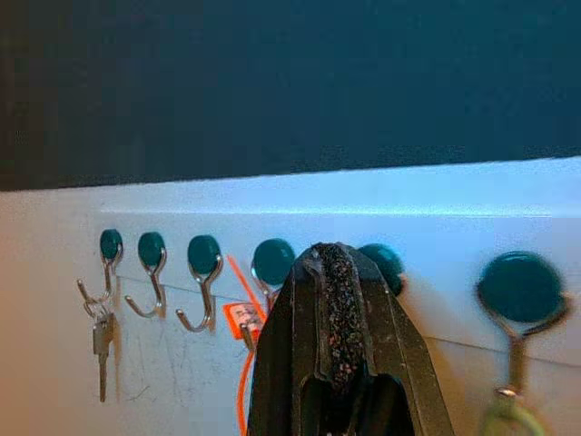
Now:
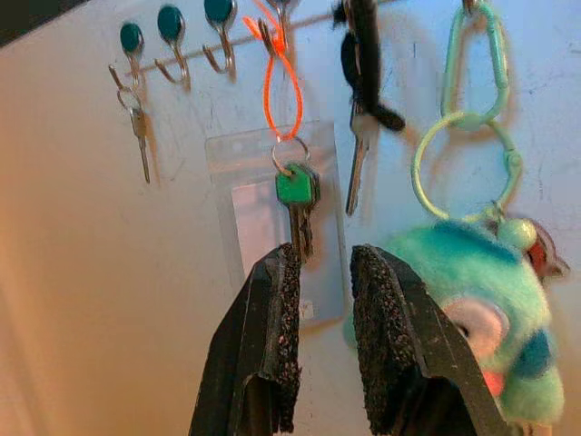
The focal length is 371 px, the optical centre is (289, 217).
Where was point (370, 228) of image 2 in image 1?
out of view
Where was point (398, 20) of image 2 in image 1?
hidden
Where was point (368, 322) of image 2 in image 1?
on the gripper
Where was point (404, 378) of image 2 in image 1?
on the gripper
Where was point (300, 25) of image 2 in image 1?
hidden
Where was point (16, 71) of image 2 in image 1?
out of view
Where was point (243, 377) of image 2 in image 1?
on the gripper
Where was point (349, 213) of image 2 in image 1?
out of view
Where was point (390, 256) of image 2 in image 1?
on the gripper
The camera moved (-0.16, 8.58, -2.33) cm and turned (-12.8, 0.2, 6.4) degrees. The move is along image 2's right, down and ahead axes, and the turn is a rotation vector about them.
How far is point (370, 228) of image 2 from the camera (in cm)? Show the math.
Same point in image 1: out of view, so can't triangulate
Estimated depth ≈ 15.6 cm
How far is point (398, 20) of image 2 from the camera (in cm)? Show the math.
Same point in image 1: hidden, so can't triangulate
Estimated depth ≈ 13.0 cm
